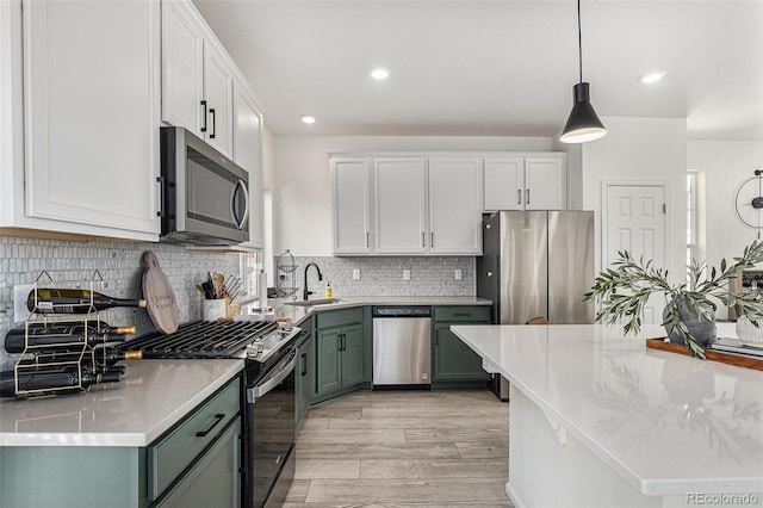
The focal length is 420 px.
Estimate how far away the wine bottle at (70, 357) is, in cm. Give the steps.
Edge pixels: (24, 358), (144, 356)
Actual size ≈ 35.2 cm
Size in the image = √((144 − 24)² + (358 − 356)²) = 120 px
Distance from the camera = focal length × actual size ÷ size in the image = 420 × 35.2 ÷ 120 = 123.2 cm
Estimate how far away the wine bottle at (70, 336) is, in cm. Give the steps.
Edge pixels: (4, 340), (133, 327)
Actual size ≈ 37.8 cm
Size in the image = √((133 − 4)² + (340 − 327)²) = 130 px
Distance from the camera = focal length × actual size ÷ size in the image = 420 × 37.8 ÷ 130 = 122.1 cm
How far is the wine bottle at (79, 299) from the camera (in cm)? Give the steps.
Edge pixels: (26, 300), (144, 300)
Actual size ≈ 36.2 cm
Size in the image = 144 − 26 = 118 px
Distance from the camera = focal length × actual size ÷ size in the image = 420 × 36.2 ÷ 118 = 128.8 cm
